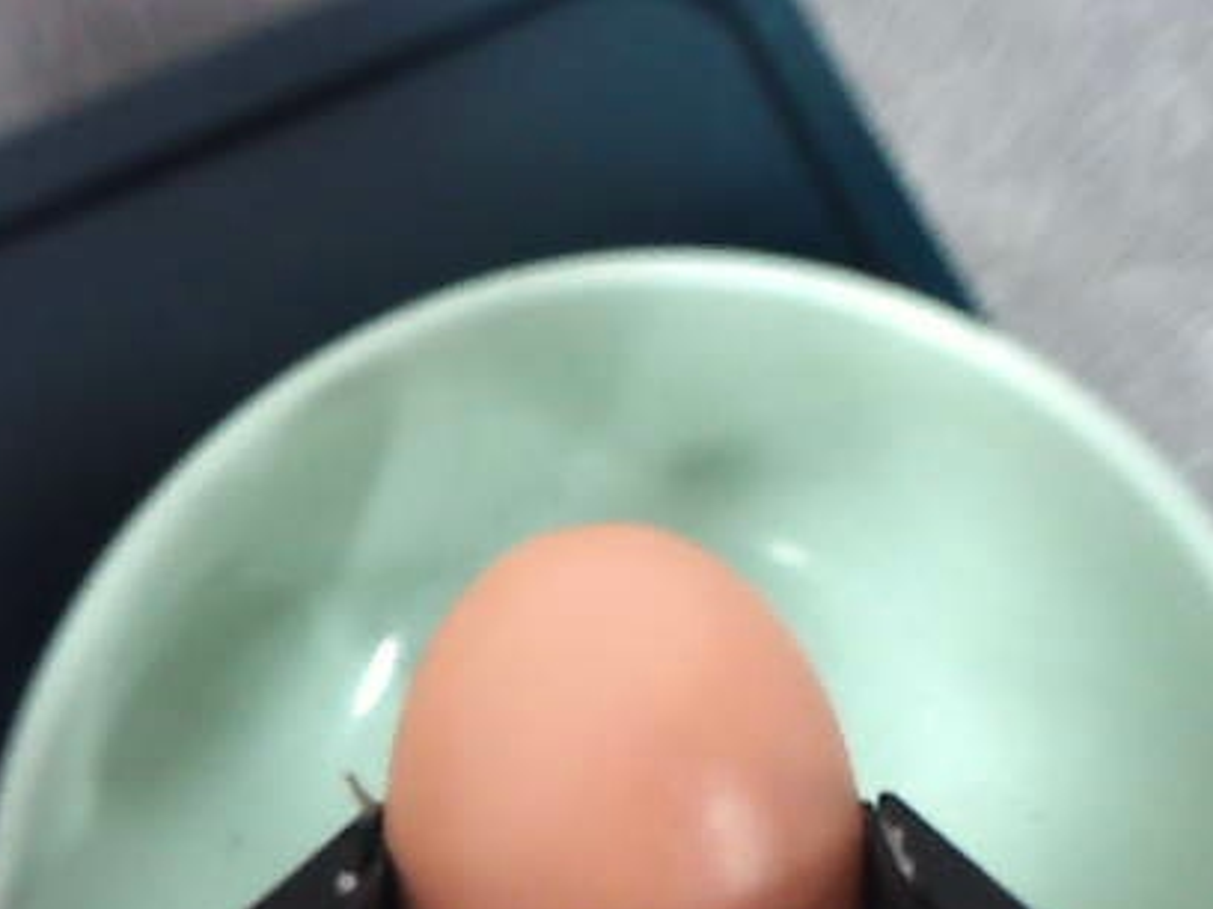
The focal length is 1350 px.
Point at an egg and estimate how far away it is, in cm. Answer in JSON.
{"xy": [628, 818], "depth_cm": 10.8}
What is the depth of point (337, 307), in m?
0.198
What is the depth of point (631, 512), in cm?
17.8
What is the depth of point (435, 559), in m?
0.170
